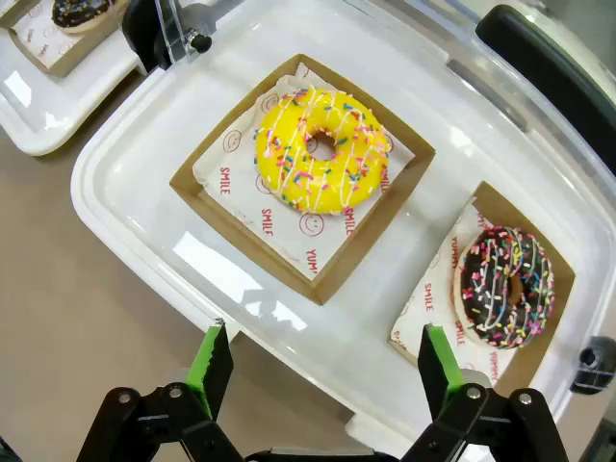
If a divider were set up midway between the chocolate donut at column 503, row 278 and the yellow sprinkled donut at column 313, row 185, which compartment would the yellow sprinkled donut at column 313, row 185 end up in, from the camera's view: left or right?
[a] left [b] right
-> a
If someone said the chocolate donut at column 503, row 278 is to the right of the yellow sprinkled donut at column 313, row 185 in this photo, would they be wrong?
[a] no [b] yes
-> a
